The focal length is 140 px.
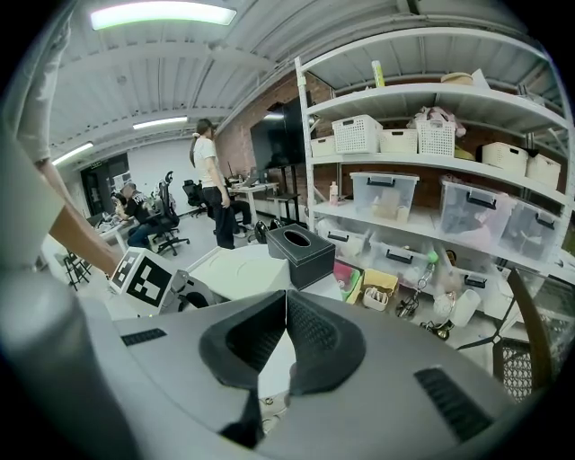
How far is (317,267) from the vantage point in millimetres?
329

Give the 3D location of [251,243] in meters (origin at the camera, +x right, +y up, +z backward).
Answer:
(-0.548, -0.219, -1.906)

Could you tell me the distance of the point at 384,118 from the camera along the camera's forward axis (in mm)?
899

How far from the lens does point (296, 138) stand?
128.1 cm

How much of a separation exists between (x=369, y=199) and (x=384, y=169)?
712 millimetres

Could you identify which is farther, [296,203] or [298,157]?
[296,203]

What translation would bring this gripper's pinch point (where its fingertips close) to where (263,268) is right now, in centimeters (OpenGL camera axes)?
(-5.3, -4.1, -20.1)

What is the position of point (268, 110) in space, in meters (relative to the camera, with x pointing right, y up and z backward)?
(-0.273, 1.531, -1.429)

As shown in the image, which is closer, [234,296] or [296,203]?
[234,296]

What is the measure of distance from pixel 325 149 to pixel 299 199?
1.26 meters

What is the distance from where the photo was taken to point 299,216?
2213mm

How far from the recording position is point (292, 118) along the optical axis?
119.7 centimetres

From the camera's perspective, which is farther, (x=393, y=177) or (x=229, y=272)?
(x=393, y=177)

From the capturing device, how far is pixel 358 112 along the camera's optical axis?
0.86 metres

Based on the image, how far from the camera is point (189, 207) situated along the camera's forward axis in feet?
13.41

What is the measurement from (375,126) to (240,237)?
216.6 centimetres

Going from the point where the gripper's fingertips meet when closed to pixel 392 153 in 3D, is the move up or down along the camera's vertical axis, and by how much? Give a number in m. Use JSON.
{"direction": "up", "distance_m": 0.498}

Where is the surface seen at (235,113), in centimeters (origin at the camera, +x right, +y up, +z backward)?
(-125.6, 269.4, -252.3)

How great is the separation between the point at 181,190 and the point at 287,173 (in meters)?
3.99

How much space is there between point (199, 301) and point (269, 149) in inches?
73.70

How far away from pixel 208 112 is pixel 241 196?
93.94 inches

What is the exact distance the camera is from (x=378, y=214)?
2.672ft

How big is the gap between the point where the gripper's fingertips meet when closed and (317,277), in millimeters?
265

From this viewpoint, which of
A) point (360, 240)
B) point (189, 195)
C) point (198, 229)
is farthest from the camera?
point (189, 195)

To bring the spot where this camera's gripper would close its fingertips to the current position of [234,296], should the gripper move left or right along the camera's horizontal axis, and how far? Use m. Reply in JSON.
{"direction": "left", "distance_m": 0.099}

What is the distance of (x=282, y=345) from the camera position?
8.36 inches

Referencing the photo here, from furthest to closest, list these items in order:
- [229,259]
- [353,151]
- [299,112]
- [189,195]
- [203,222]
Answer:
[189,195] > [203,222] > [299,112] > [353,151] > [229,259]
